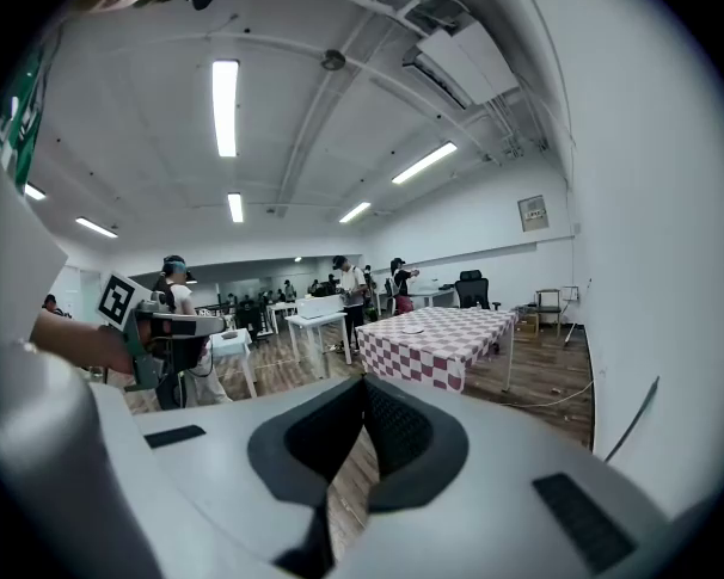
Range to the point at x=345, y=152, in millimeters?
about 2686 millimeters
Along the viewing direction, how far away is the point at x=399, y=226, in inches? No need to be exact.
about 190 inches
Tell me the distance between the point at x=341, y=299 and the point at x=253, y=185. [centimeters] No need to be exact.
about 318 centimeters
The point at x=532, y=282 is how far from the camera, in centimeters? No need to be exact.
about 240 centimeters
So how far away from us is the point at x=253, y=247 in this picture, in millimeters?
about 4356 millimeters
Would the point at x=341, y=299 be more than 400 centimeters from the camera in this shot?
nope
